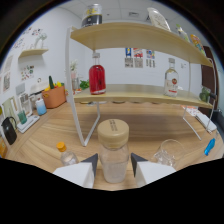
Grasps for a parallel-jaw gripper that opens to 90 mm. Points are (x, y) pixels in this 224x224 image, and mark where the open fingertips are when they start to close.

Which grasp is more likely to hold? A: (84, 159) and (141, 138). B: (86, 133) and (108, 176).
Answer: A

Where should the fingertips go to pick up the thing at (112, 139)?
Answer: [[91, 146], [135, 144]]

